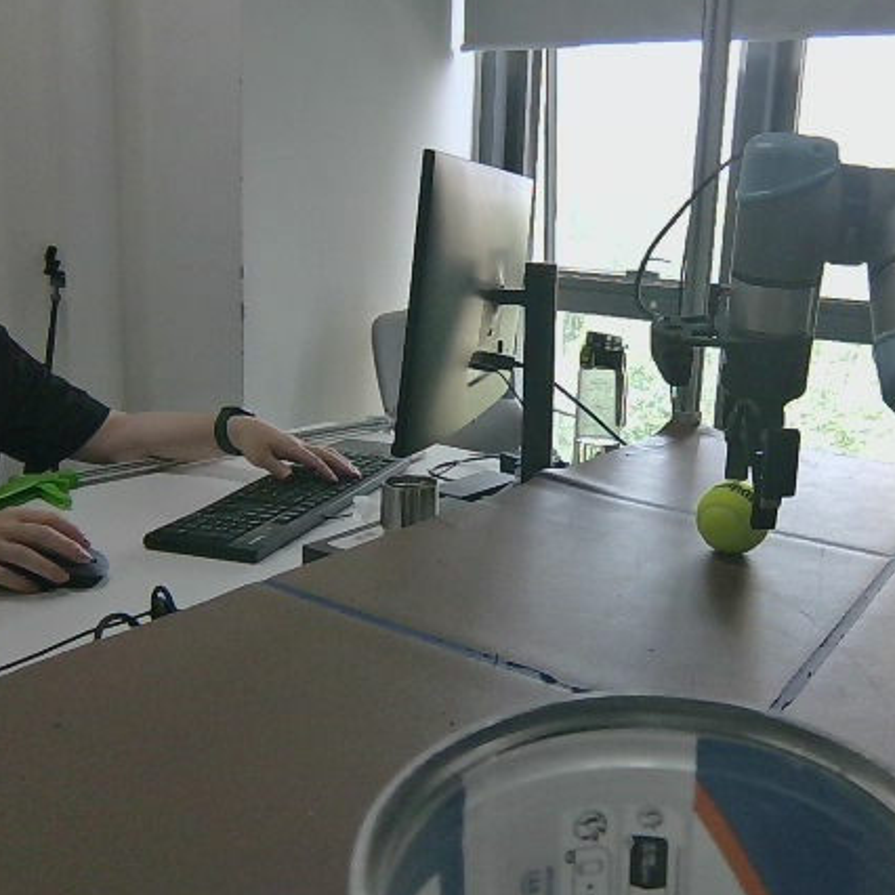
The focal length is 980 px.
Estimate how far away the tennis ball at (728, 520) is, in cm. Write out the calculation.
Real span ≈ 6.3 cm
Opposite edges: (716, 486), (741, 553)
Span in the image = √((741 − 716)² + (553 − 486)²) = 72 px
Depth = focal length × real span ÷ span in the image = 980 × 6.3 ÷ 72 = 85.8 cm
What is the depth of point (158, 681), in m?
0.590
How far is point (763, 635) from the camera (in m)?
0.712
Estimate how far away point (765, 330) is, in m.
0.786
